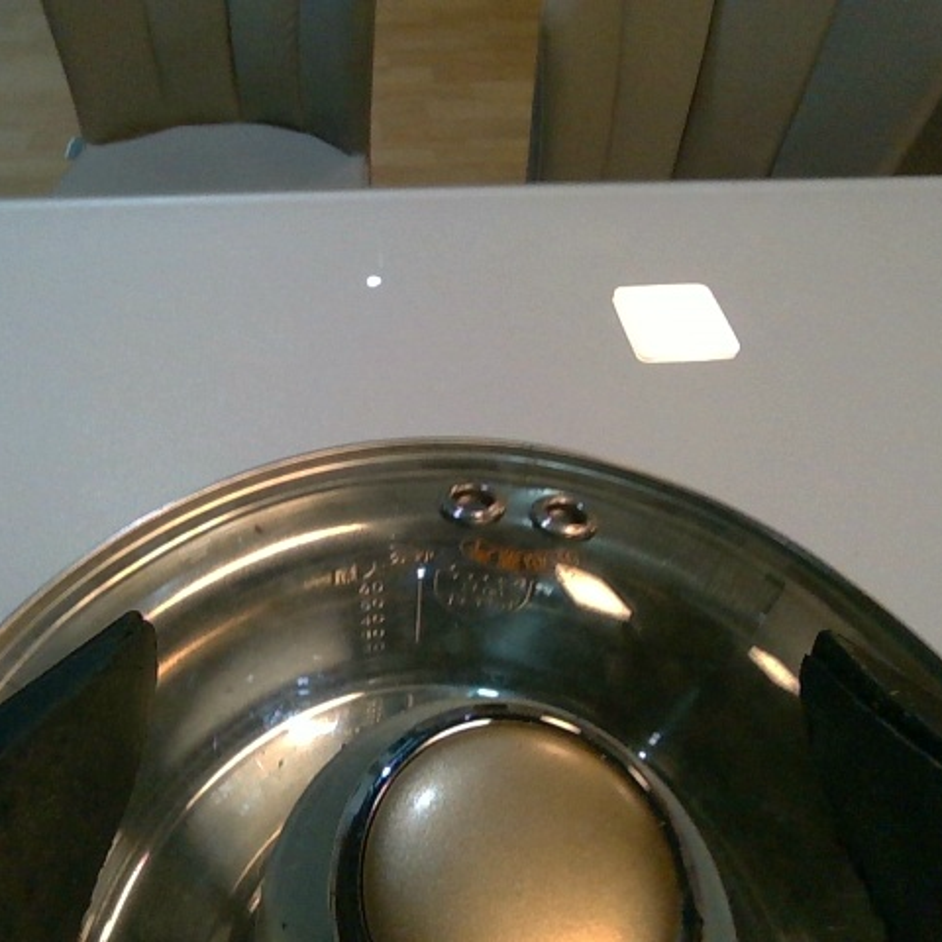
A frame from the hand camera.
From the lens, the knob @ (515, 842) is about 90 millimetres away.
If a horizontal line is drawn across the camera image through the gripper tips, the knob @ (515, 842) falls below it.
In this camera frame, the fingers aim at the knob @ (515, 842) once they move down.
